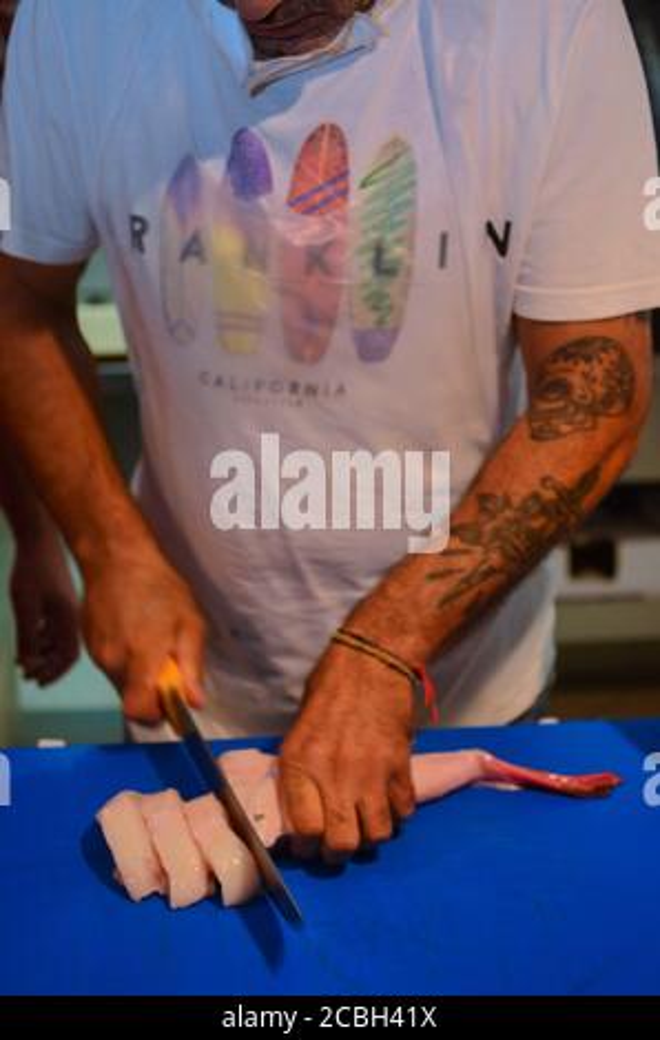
Question: Checking: how far is the red bracelet @ (397, 667) from the knife @ (222, 788), in feet?
Answer: 0.5

Question: Along the viewing direction, how far away is the point at (165, 54), in feet?
Answer: 5.9

Question: The knife @ (222, 788): more than 3 ft from the lens or not? (yes/no)
Answer: yes

Question: I want to know how far the red bracelet @ (397, 667) is from the camera. Answer in feet.
Answer: 5.5

Question: What's the camera depth reading for the sliced fish piece @ (176, 848), in feet?
Answer: 5.3

Question: What's the z-distance of the point at (410, 87) from the camera, in feet?
Answer: 5.8

Question: What is the distance between the camera and the point at (344, 237), in feet?
Answer: 5.9

